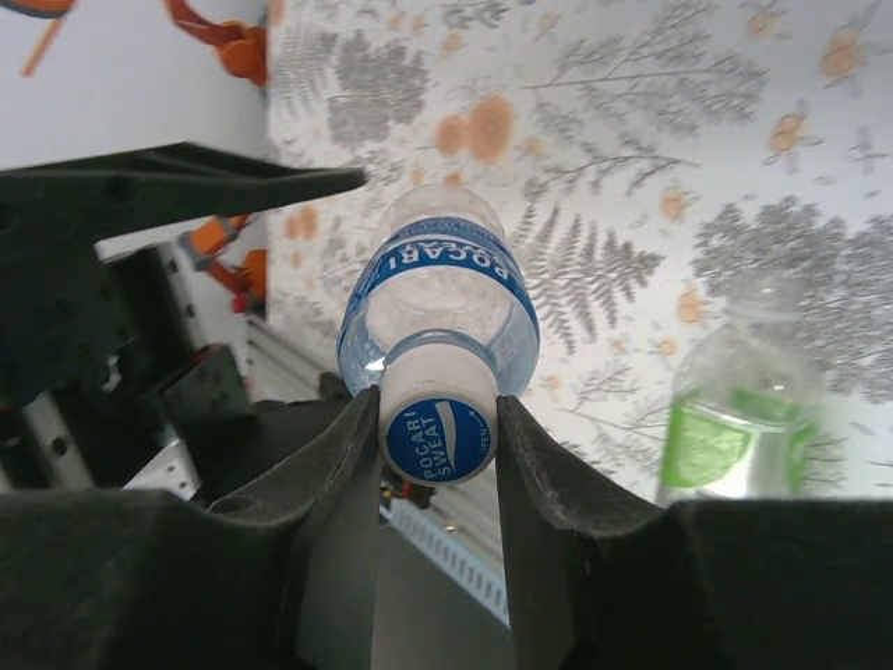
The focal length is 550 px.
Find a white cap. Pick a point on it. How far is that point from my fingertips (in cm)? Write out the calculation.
Where the fingertips would meet: at (442, 403), depth ≈ 14.9 cm
White cap: at (438, 387), depth ≈ 12.2 cm
Forward = object depth − fingertip depth = 12.2 − 14.9 = -2.7 cm
Right of the fingertips ≈ -0.1 cm
Down from the fingertips ≈ -0.7 cm
Straight-line distance = √(forward² + right² + down²) = √((-2.7)² + (-0.1)² + (-0.7)²) = 2.8 cm
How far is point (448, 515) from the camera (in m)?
0.492
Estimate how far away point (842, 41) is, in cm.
24.0
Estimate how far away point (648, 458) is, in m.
0.337
